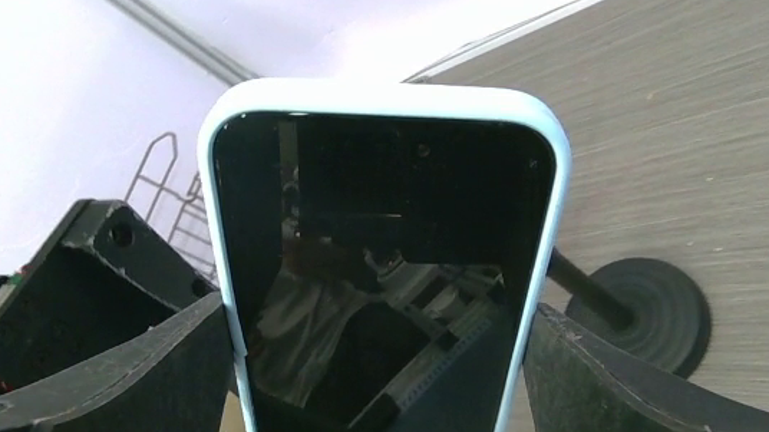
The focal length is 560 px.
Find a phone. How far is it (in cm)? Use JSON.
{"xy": [383, 216], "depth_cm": 12.2}
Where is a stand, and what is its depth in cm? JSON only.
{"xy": [639, 303], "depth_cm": 42.4}
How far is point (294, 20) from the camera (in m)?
0.860
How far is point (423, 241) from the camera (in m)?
0.126
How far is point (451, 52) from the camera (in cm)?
83.6
